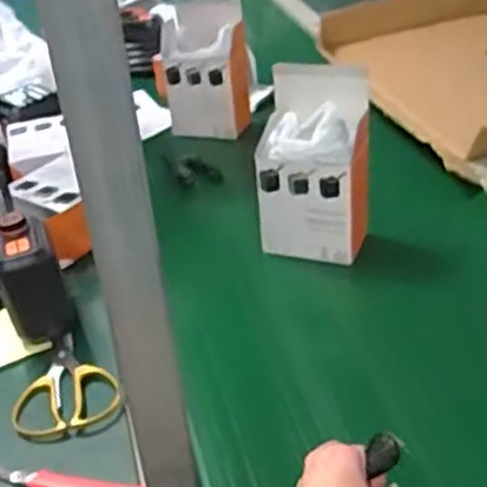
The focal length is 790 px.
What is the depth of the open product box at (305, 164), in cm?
77.7
